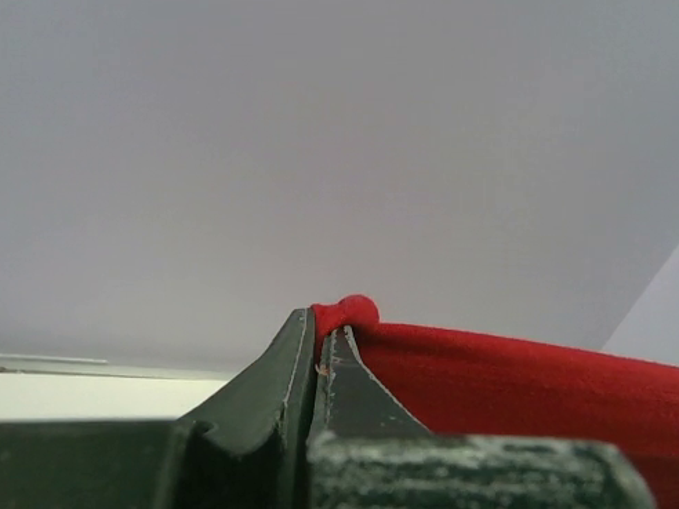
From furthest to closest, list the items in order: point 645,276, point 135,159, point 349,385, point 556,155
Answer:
point 645,276 → point 556,155 → point 135,159 → point 349,385

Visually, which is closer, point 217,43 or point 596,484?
point 596,484

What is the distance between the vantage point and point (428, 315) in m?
0.985

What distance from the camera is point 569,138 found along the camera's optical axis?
0.810m

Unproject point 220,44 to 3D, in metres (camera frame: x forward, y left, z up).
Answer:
(0.634, 0.139, 0.244)

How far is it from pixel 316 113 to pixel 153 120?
0.672 feet

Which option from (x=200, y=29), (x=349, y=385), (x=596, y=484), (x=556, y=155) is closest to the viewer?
(x=596, y=484)

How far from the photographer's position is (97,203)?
72.6 cm

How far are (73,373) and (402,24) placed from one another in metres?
0.720

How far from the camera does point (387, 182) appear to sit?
796mm

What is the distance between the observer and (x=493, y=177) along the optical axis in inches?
32.49

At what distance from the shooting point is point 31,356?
863 mm

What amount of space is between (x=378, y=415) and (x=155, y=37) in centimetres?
63.8

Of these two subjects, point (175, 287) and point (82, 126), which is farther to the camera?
point (175, 287)

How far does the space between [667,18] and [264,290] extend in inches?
27.15

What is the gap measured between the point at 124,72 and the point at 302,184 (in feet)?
0.877

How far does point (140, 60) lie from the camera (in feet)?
2.058

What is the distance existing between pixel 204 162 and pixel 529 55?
45.0 cm

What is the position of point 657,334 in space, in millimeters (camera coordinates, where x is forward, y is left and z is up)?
(1037, -614, -155)

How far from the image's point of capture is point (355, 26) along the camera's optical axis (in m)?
0.650

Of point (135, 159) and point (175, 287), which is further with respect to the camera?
point (175, 287)

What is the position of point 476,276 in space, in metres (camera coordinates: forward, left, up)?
(0.948, -0.240, -0.039)

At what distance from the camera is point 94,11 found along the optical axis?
0.589 metres
